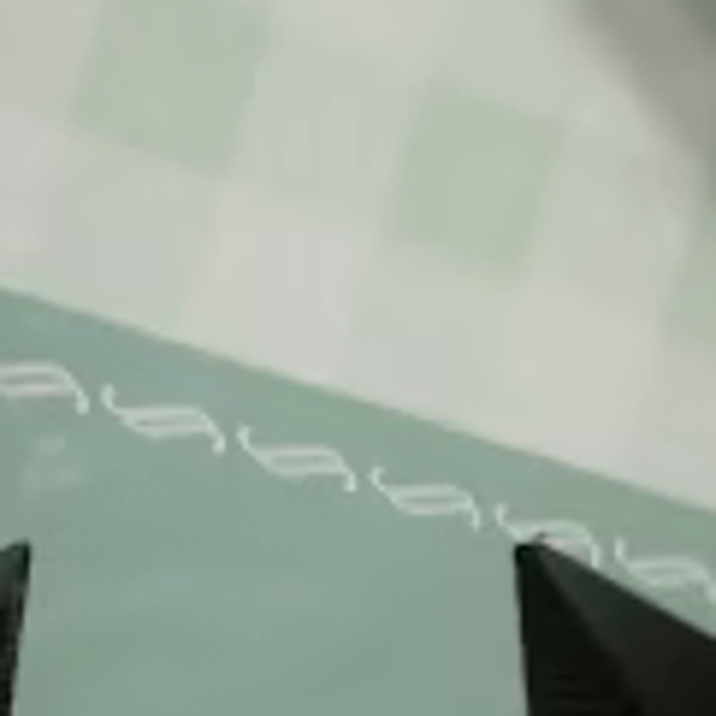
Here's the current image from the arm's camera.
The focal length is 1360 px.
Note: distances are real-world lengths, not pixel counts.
Operator: Can you estimate how far pixel (227, 642) is from pixel (133, 683)?
Robot: 0.026 metres
Operator: Range to pixel (689, 482)?
1) 0.250 metres 2) 0.374 metres
Robot: 2
Operator: Check: pixel (233, 121) nearer than 0.1 metres to camera?
1) No 2) Yes
Robot: 1
